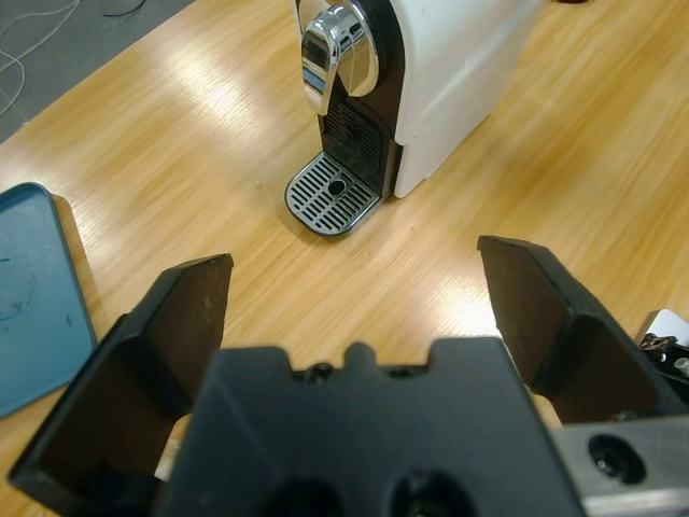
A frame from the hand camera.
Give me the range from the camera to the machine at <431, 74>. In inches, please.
The depth is 8.0in.
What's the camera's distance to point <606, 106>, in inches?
Approximately 15.4in.
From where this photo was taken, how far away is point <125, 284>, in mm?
Around 331mm.
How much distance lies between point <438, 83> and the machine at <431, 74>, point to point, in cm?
Approximately 1.8cm.
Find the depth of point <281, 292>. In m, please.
Estimated at 0.329m.
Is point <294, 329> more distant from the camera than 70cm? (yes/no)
no
